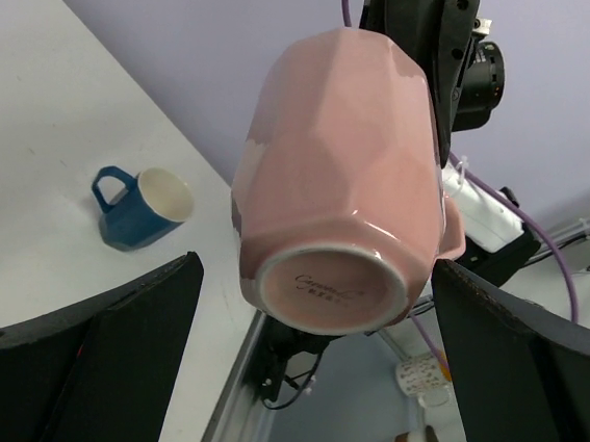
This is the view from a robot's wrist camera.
**Question:** Please report the left/right offset of the pink mug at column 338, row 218 from the gripper. Report lengths in metres.
**Answer:** Right 0.008 m.

**Question:** How far forward along the approach axis does the blue cup sit relative to the gripper's fingertips?
a: 0.106 m
b: 0.502 m
c: 0.231 m
d: 0.049 m
**Answer:** c

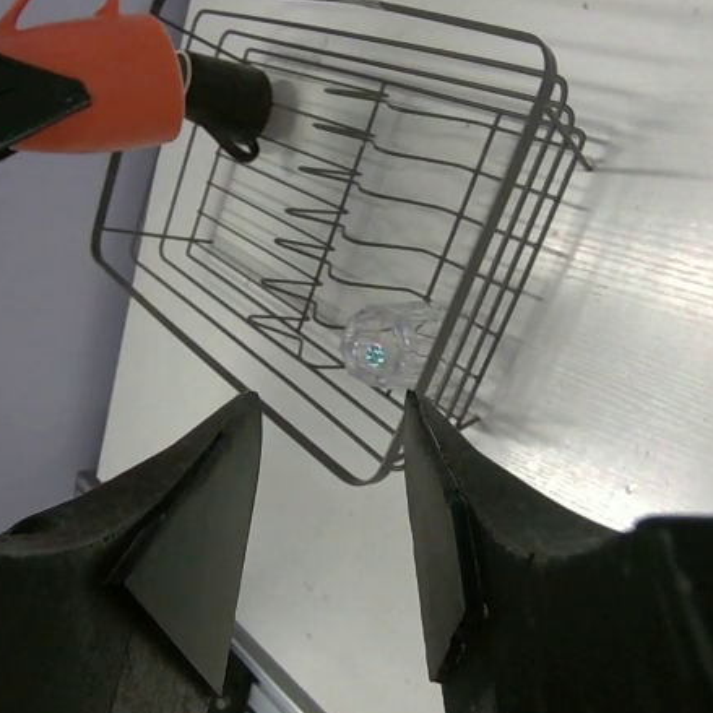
**Question:** Please report the left/right offset of the orange cup from the gripper.
a: right 0.136 m
b: left 0.136 m
**Answer:** b

**Question:** How far forward along the approach axis does the orange cup sit relative to the gripper's fingertips?
a: 0.056 m
b: 0.166 m
c: 0.287 m
d: 0.096 m
**Answer:** c

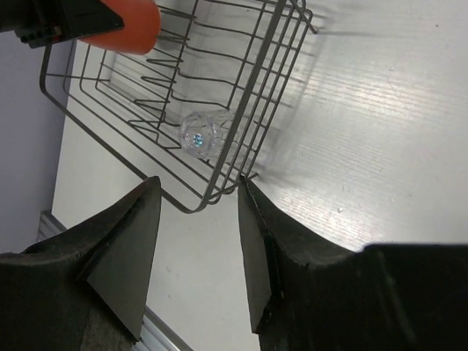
**Question:** Please report the left/right offset of the orange cup from the gripper.
a: right 0.090 m
b: left 0.090 m
**Answer:** b

**Question:** How far forward along the approach axis does the orange cup sit relative to the gripper's fingertips?
a: 0.218 m
b: 0.793 m
c: 0.335 m
d: 0.515 m
**Answer:** c

